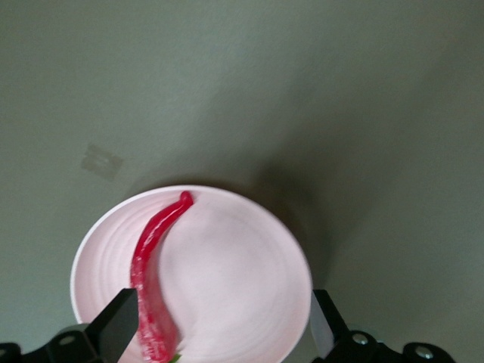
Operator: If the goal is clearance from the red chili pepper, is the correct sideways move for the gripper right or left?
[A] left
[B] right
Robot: B
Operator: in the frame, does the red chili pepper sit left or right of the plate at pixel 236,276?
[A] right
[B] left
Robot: B
